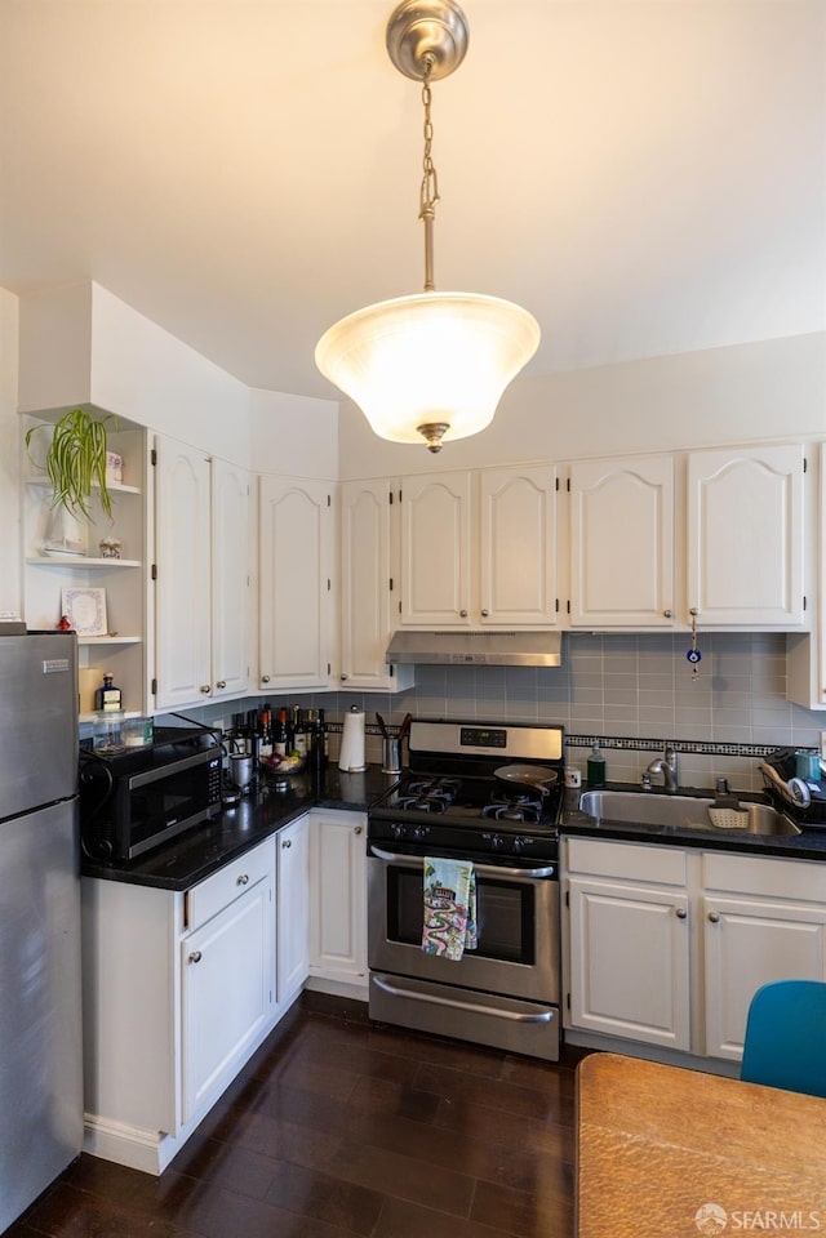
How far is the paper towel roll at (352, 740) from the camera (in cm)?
289.1
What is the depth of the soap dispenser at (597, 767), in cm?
264.8
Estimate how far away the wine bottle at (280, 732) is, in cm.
293.6
